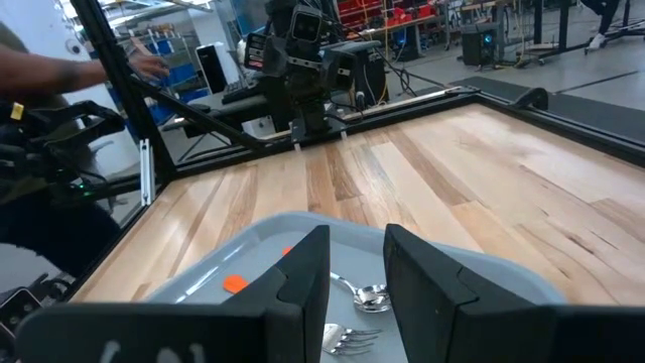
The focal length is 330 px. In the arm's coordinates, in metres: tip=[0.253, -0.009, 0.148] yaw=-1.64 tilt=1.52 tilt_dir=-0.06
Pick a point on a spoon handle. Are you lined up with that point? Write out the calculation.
Spoon handle: pixel (355, 291)
Spot straight below the gripper: below the image
Gap right in the image ≈ -0.022 m
Gap up in the image ≈ 0.151 m
Image right, in the arm's axes = (cos(yaw), sin(yaw)) = (cos(-1.64), sin(-1.64)) = (-0.069, -0.998)
Image up, in the arm's axes = (-sin(yaw), cos(yaw)) = (0.998, -0.069)
Move = gap right · image right + gap up · image up = -0.022 · (-0.069, -0.998) + 0.151 · (0.998, -0.069) = (0.152, 0.012) m
New position = tip + move = (0.253, -0.009) + (0.152, 0.012) = (0.405, 0.003) m
Length of the move = √(0.152² + 0.012²) = 0.152 m
Lined up (within 0.02 m)? 0.152 ≥ 0.02, so no
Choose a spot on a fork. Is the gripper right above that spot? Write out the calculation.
Fork: pixel (346, 341)
Spot straight below the gripper: below the image
Gap right in the image ≈ -0.035 m
Gap up in the image ≈ 0.102 m
Image right, in the arm's axes = (cos(yaw), sin(yaw)) = (cos(-1.64), sin(-1.64)) = (-0.069, -0.998)
Image up, in the arm's axes = (-sin(yaw), cos(yaw)) = (0.998, -0.069)
Move = gap right · image right + gap up · image up = -0.035 · (-0.069, -0.998) + 0.102 · (0.998, -0.069) = (0.104, 0.028) m
New position = tip + move = (0.253, -0.009) + (0.104, 0.028) = (0.357, 0.019) m
Length of the move = √(0.104² + 0.028²) = 0.108 m
Lined up (within 0.02 m)? 0.108 ≥ 0.02, so no
